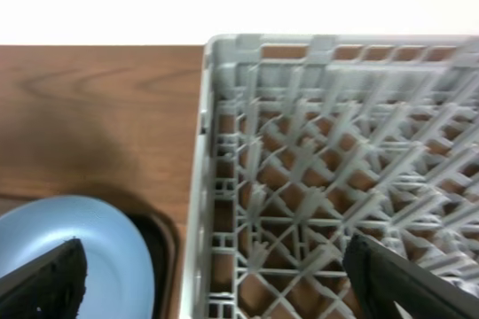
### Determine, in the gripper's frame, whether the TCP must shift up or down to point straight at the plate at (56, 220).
down

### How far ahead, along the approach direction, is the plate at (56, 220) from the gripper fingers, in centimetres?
17.9

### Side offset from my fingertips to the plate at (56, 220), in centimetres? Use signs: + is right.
-16.8

